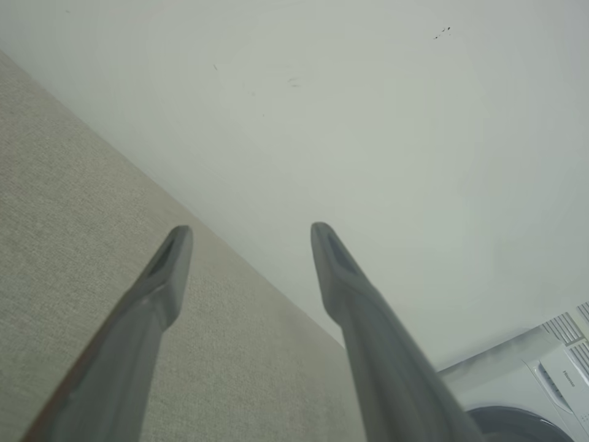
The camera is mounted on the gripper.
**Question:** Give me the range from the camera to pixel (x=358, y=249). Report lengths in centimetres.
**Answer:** 79.5 centimeters

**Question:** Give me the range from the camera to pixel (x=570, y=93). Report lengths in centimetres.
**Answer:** 67.5 centimeters

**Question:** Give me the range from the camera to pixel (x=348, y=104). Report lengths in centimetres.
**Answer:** 58.3 centimeters

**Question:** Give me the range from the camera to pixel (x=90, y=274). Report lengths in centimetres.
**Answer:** 22.8 centimeters

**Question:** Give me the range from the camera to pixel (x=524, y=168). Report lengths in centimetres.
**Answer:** 76.2 centimeters

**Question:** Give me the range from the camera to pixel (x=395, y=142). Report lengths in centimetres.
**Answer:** 65.1 centimeters

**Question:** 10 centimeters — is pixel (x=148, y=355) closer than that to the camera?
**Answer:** yes

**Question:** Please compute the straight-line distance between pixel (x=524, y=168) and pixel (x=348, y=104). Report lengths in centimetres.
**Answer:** 49.6 centimeters

